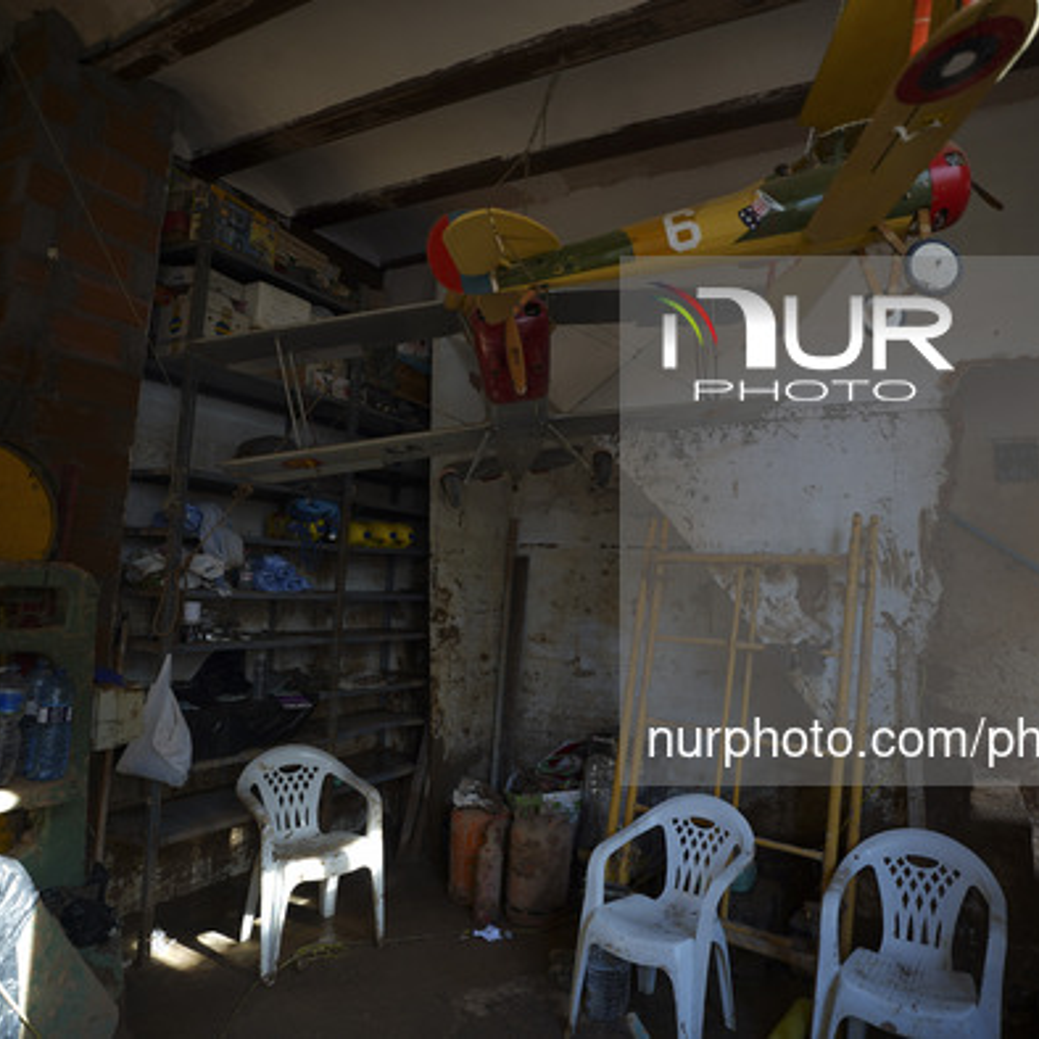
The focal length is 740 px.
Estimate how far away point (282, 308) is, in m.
3.45
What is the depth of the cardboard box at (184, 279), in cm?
328.9
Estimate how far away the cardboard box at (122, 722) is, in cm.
197.9
